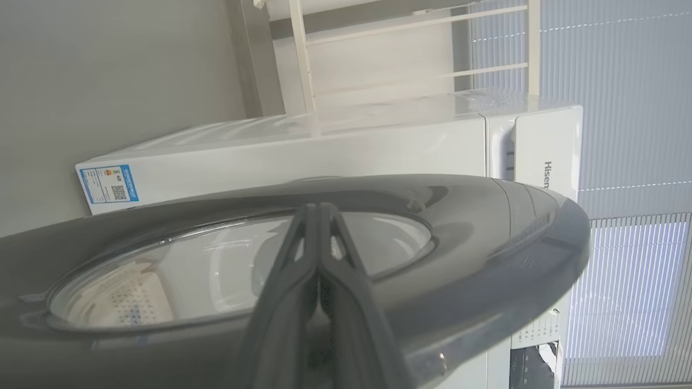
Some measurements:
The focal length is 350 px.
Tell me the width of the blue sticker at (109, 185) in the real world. Just about 7 cm.
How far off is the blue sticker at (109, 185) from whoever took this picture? Depth: 61 cm.
